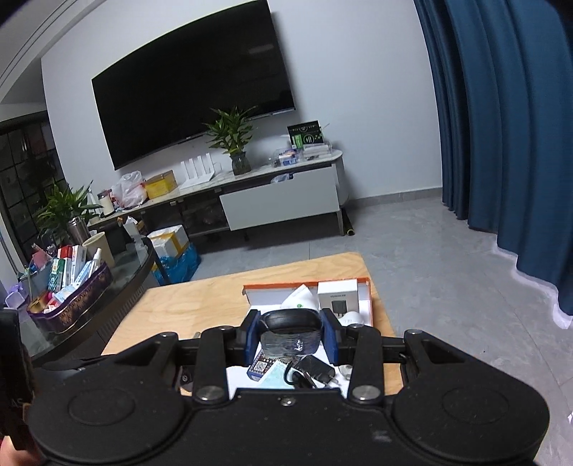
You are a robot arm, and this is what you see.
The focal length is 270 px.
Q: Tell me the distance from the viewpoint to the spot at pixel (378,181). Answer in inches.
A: 66 inches.
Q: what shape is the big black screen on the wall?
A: it's a wide, flat rectangle.
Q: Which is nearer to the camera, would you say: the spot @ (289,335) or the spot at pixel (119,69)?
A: The spot @ (289,335).
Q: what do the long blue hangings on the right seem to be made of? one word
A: fabric
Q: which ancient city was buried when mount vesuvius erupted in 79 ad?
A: pompeii was buried by the eruption.
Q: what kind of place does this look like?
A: an office or meeting room
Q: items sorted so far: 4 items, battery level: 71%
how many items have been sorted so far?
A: 4 items have been sorted so far.
